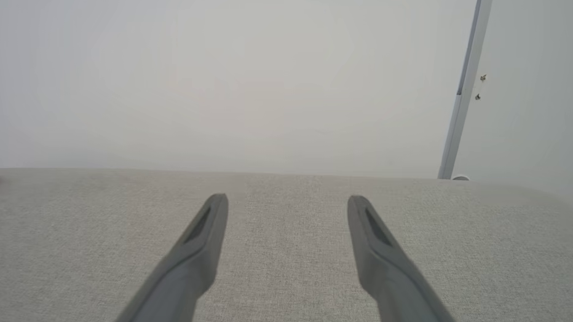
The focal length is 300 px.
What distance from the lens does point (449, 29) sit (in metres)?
0.514

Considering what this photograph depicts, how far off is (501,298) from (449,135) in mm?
411

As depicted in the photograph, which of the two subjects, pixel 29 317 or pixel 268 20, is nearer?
pixel 29 317

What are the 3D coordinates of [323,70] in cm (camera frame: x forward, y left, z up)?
(55.5, -6.8, 16.6)

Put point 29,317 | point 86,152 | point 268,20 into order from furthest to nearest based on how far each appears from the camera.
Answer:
point 86,152 > point 268,20 > point 29,317

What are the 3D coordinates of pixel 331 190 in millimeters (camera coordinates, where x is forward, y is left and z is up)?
(411, -60, -39)

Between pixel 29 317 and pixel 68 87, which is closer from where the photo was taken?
pixel 29 317

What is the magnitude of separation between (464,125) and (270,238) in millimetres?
501

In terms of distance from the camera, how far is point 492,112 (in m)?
0.600

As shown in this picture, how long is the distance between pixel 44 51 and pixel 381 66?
0.640m

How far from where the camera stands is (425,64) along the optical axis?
54.1cm

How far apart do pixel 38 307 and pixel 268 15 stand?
495mm

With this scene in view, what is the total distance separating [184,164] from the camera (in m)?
0.652

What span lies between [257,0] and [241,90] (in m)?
0.161

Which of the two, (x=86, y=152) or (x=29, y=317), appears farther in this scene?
(x=86, y=152)

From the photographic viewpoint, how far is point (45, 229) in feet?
1.096

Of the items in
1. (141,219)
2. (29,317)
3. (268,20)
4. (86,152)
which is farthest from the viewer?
(86,152)

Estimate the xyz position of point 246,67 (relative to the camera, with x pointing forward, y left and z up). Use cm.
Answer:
(56.1, 7.4, 17.4)

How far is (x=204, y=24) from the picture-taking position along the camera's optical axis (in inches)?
20.96

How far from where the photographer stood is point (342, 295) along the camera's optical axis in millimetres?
253

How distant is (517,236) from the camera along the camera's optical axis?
326 mm

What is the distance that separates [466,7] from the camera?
49.8 centimetres

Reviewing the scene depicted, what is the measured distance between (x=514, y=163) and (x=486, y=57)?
24.2 cm
